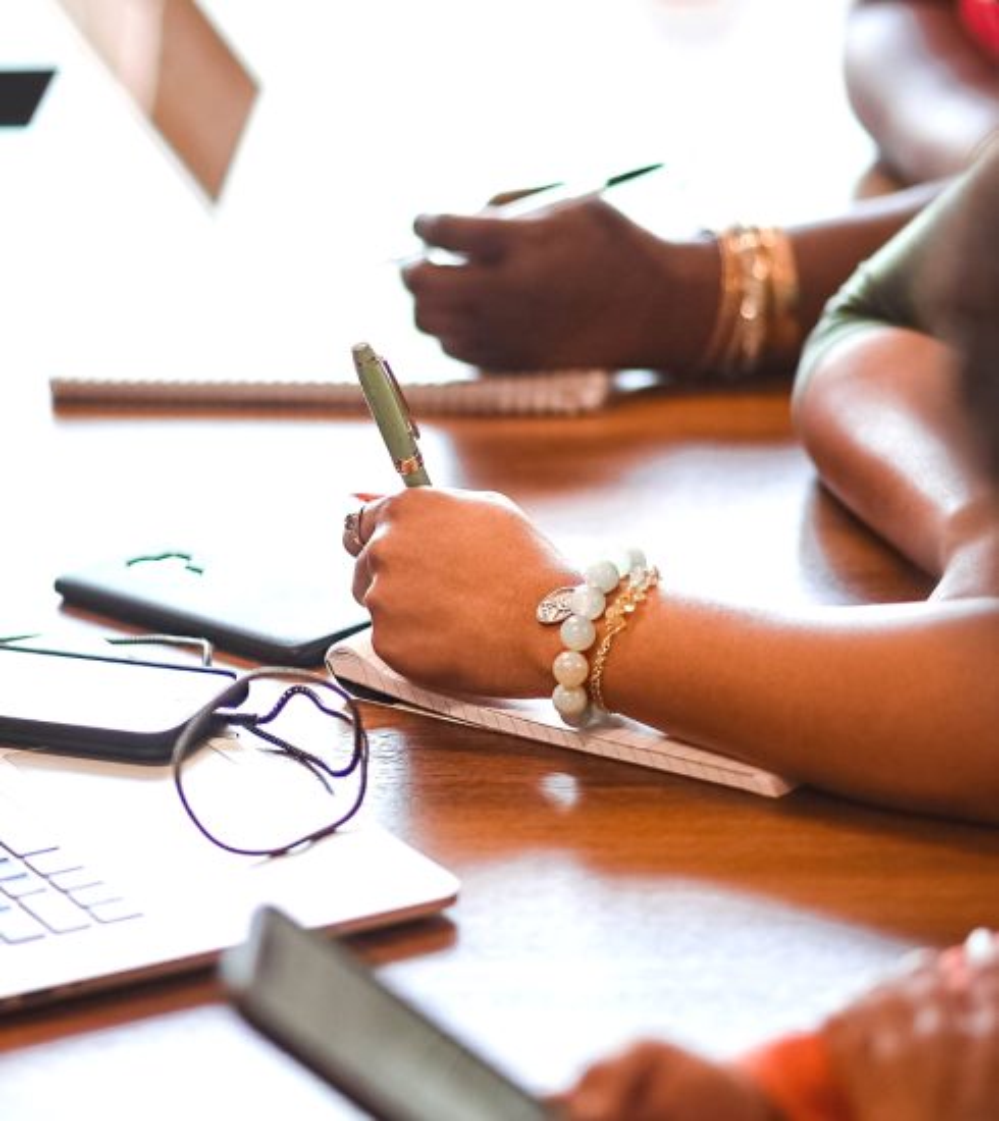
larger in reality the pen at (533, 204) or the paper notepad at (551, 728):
paper notepad
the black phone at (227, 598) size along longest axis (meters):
0.13
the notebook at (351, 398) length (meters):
0.28
